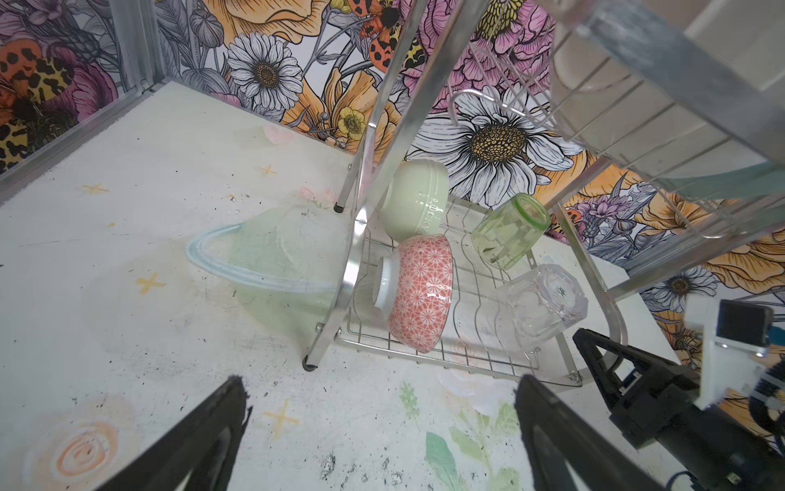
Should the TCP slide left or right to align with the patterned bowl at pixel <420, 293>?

right

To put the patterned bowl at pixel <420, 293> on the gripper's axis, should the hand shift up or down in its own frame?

down

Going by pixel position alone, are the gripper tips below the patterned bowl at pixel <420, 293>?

yep

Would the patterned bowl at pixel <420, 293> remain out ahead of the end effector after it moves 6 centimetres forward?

yep

